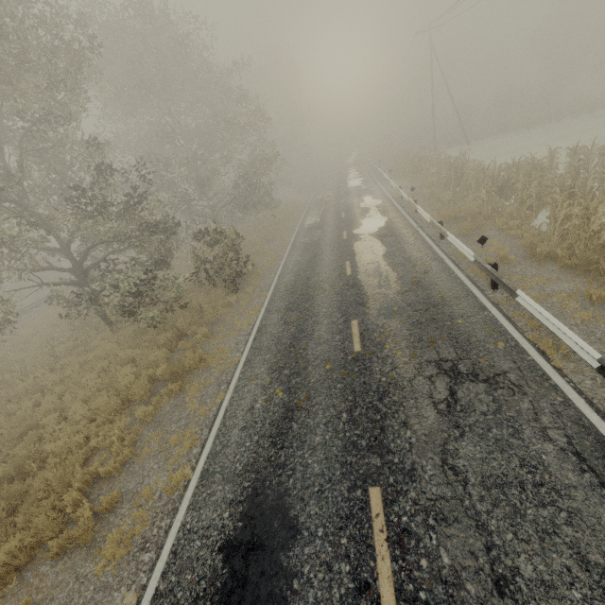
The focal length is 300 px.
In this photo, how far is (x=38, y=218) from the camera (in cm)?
1260

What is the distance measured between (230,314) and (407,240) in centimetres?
875

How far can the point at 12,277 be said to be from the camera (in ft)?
37.4

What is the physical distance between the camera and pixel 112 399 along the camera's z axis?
9.69 m

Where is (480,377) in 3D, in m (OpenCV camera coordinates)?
(3.63, 1.53, 6.16)

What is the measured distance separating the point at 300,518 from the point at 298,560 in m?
0.54

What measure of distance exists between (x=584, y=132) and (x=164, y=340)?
3488cm

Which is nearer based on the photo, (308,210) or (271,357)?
(271,357)

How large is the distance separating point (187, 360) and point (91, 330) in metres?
10.5

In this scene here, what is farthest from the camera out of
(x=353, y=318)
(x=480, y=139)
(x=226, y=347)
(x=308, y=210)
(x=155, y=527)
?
(x=480, y=139)

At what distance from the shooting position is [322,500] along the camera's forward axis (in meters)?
4.95

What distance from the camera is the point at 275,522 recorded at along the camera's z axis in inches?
193

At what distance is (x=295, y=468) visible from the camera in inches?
221

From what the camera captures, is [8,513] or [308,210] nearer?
[8,513]

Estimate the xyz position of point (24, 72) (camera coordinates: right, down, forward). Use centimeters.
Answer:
(-925, -765, 1005)

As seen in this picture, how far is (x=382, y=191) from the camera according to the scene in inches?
1005

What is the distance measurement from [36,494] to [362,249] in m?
13.7

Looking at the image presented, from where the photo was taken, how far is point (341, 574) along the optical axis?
13.3 ft

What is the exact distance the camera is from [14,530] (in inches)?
257

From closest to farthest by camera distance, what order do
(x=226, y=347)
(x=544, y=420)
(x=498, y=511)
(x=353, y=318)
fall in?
(x=498, y=511) → (x=544, y=420) → (x=353, y=318) → (x=226, y=347)

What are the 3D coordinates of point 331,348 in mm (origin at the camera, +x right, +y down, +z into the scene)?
(806, 1281, 8453)

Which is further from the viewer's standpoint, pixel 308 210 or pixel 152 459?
pixel 308 210
